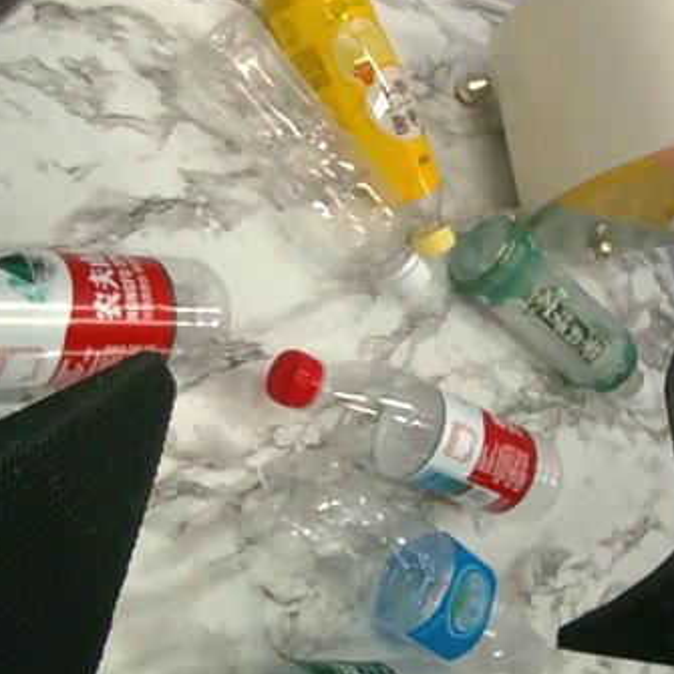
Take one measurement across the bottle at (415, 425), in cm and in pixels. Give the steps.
Physical span ≈ 6.2 cm
Edge pixels: (391, 477), (435, 387)
Span in the image = √((435 - 391)² + (477 - 387)²) = 100 px
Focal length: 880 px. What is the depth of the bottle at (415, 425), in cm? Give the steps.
Depth = focal length · physical span / span in the image = 880 · 6.2 / 100 = 54.6 cm
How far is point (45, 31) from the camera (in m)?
0.486
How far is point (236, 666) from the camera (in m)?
0.454
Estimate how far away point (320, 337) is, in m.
0.564
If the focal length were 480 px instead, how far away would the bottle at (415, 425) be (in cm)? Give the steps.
Depth = focal length · physical span / span in the image = 480 · 6.2 / 100 = 29.8 cm
